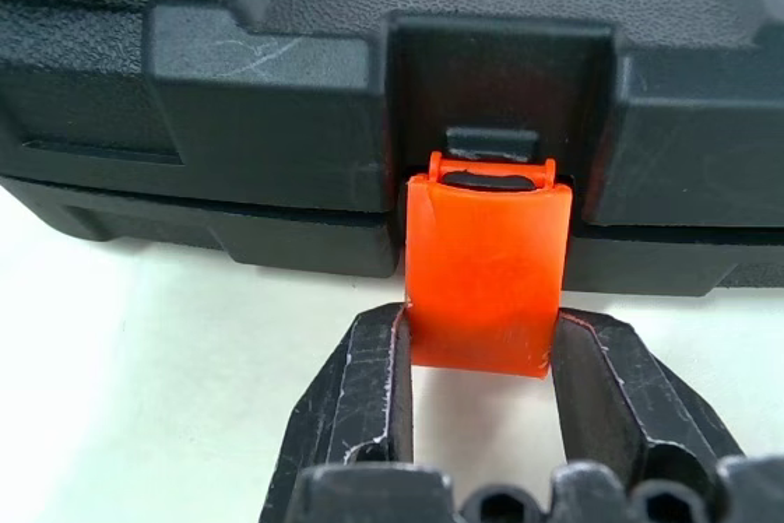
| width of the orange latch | 2.6 centimetres |
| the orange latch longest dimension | 3.7 centimetres |
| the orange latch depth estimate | 9.1 centimetres |
